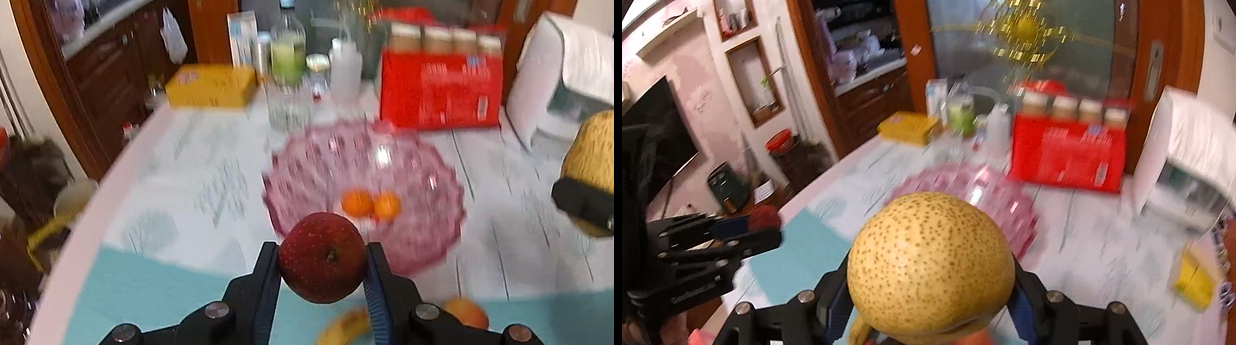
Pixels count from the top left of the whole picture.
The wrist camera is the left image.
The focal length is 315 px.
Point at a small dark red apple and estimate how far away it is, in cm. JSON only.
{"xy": [322, 264], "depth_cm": 10.1}
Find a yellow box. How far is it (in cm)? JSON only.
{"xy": [211, 86], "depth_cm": 60.8}
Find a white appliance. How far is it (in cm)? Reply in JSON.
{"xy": [574, 77], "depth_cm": 40.1}
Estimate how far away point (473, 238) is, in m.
0.44
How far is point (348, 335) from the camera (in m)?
0.31
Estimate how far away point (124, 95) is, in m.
1.37
